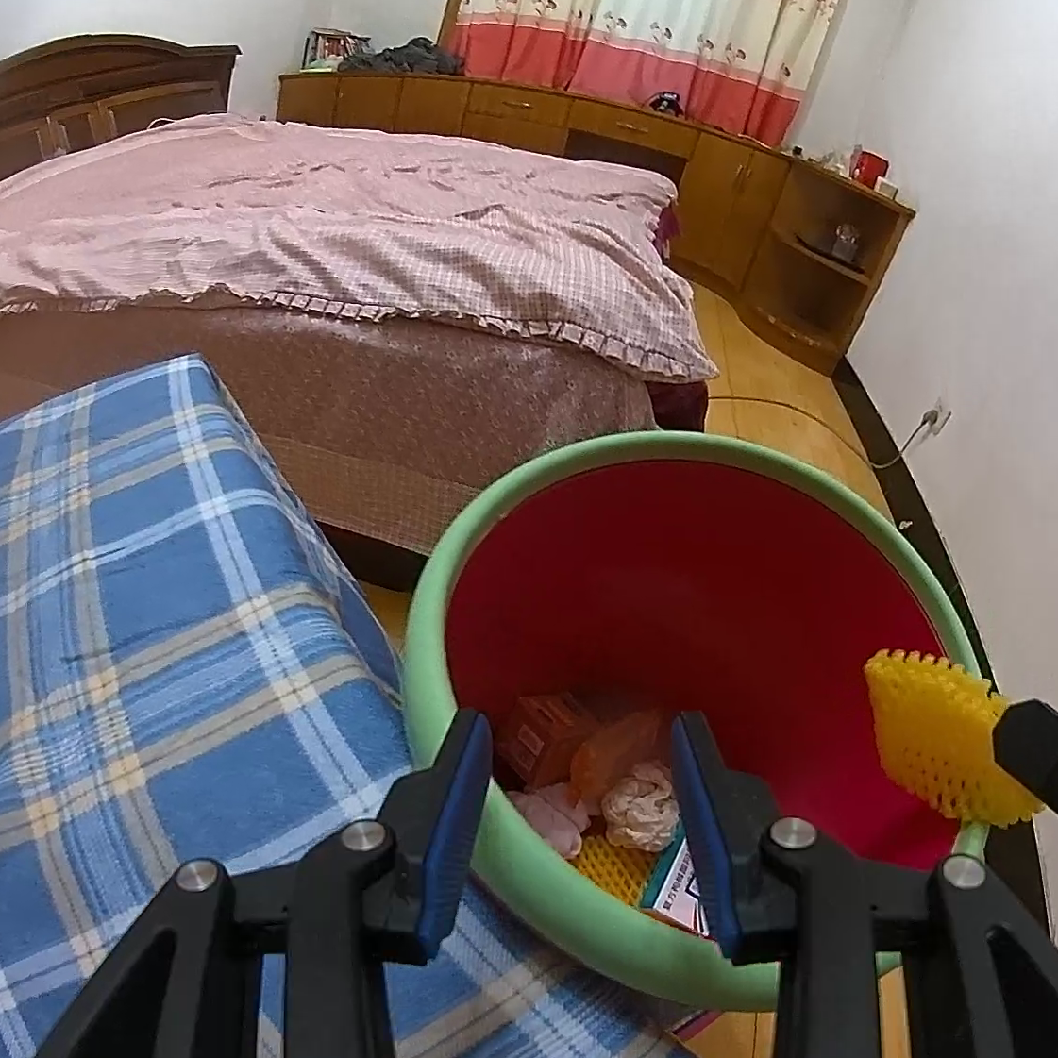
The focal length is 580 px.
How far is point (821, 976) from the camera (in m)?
0.050
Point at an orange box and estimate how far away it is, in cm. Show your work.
Pixel: (539, 739)
Opposite edges: (517, 775), (571, 695)
Apparent size = sqrt((571 - 517)^2 + (775 - 695)^2) = 97 px
True size: about 6.5 cm
Depth = focal length * true size / apparent size = 580 * 6.5 / 97 = 38.9 cm
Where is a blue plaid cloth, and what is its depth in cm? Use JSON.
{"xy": [161, 676], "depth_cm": 15.8}
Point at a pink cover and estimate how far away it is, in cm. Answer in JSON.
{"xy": [209, 211], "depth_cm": 70.0}
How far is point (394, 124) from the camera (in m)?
2.165
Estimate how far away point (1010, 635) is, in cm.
94.8
